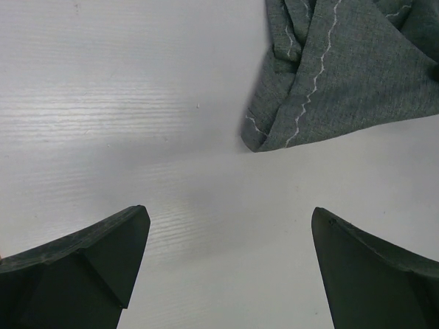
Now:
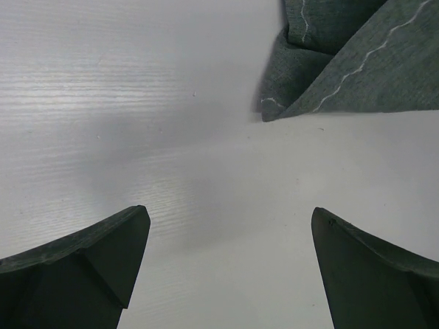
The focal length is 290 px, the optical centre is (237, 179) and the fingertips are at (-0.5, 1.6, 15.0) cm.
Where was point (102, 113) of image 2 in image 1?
[112, 123]
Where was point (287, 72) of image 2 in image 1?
[271, 88]
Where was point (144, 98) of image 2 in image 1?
[151, 110]
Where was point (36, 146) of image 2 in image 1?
[52, 154]
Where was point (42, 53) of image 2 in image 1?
[60, 70]
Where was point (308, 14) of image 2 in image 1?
[291, 31]
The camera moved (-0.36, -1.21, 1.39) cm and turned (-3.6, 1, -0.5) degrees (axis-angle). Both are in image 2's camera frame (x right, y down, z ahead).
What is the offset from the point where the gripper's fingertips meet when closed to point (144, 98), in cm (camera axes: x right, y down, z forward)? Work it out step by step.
Same point in image 1: (151, 110)
Lens distortion: small
With the camera's turn undone = (151, 110) rotated by (3.6, -1, 0.5) degrees = (145, 89)
Disparity in y = 89 - 98 = -9 px, too small to triangulate
Depth ≈ 24.9 cm
Right of the camera = (x - centre x) · depth / focal length = (144 - 237) · 24.9 / 290 = -8.0 cm
Down from the camera = (y - centre y) · depth / focal length = (98 - 179) · 24.9 / 290 = -7.0 cm
Offset = (right, down, depth) - fingertips = (-8.0, -7.0, 24.9) - (-0.5, 1.6, 15.0) = (-7.5, -8.6, 9.9) cm
Between the fingers? no
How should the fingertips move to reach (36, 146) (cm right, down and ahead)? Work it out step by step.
Same point in image 1: (52, 154)
Lens distortion: small
With the camera's turn undone = (52, 154) rotated by (3.6, -1, 0.5) degrees = (44, 133)
Disparity in y = 133 - 146 = -13 px
Pixels from centre = 133 - 179 = -46 px
Depth = (focal length · move down - pixels from centre · move ahead) / disparity = (290 · (-1.21) - (-46) · 1.39) / (-13) = (-350.9 - (-63.94)) / (-13) = -286.96 / (-13) = 22.1 cm
Right of the camera ≈ -15.6 cm
Down from the camera ≈ -2.6 cm
Offset = (right, down, depth) - fingertips = (-15.6, -2.6, 22.1) - (-0.5, 1.6, 15.0) = (-15.1, -4.2, 7.1) cm
Between the fingers? no
